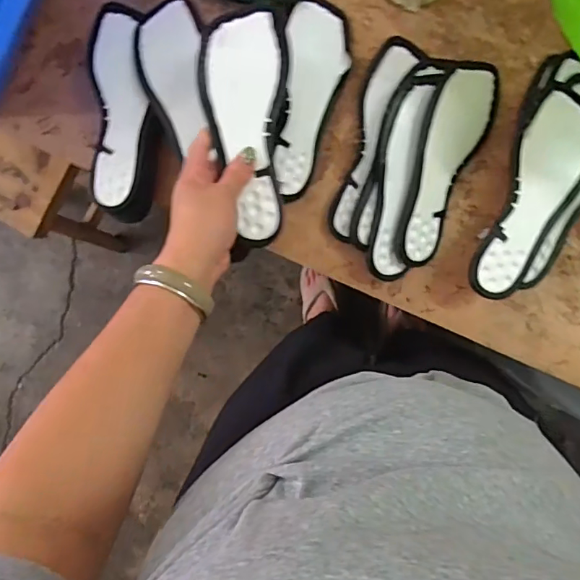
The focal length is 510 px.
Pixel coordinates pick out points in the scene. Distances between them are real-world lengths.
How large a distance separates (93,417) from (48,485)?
4.6cm

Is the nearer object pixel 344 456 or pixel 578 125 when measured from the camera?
pixel 344 456

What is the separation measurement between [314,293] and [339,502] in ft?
3.477

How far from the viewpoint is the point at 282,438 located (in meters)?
0.323

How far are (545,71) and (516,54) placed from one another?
0.037 meters

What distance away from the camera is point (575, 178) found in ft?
1.715

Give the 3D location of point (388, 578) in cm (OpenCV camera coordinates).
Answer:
(3.1, 9.2, 16.2)

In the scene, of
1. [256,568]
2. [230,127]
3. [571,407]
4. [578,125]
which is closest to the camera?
[256,568]

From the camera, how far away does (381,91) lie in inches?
22.36

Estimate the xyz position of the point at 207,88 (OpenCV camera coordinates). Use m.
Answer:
(-0.077, -0.188, 0.470)

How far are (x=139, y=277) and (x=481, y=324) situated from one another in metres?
0.399

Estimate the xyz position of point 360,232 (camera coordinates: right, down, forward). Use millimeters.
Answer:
(80, -65, 574)

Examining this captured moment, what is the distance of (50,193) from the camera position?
929 millimetres

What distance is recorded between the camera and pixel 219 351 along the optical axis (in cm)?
138.7

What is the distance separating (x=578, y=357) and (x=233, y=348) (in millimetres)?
938

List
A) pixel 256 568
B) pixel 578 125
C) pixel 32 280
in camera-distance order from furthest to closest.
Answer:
pixel 32 280 > pixel 578 125 > pixel 256 568

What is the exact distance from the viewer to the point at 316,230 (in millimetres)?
607

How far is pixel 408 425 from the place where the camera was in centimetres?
30.4

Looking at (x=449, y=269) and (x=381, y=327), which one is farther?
(x=381, y=327)

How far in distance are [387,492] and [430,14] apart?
550mm

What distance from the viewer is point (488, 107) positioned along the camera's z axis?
561 mm

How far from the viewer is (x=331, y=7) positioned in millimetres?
579

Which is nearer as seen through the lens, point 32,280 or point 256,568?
point 256,568
